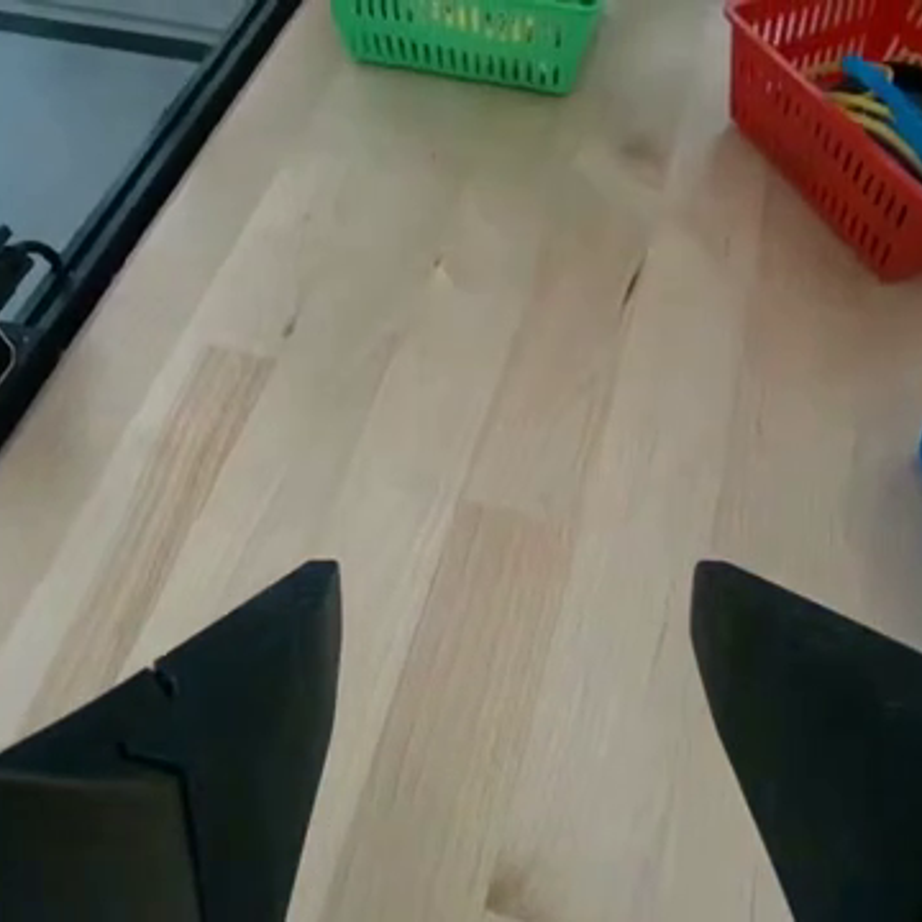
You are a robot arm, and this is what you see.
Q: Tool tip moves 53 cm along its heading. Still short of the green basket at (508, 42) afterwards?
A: no
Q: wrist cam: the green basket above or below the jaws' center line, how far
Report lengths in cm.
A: up: 10.4 cm
